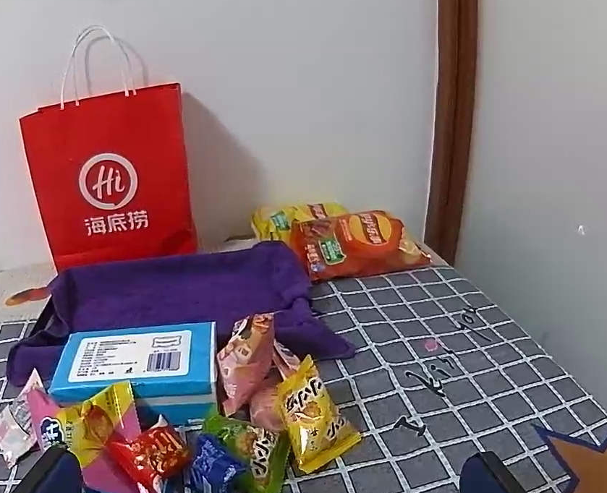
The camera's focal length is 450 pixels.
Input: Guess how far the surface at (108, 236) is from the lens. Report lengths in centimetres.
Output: 61.3 centimetres
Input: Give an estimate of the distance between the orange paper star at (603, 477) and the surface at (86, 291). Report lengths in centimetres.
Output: 66.8 centimetres
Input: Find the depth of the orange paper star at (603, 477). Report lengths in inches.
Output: 11.7 inches
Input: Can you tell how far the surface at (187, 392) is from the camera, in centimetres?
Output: 35.8 centimetres
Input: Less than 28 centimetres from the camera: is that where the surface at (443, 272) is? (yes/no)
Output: no
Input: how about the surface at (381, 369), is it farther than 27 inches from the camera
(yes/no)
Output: no
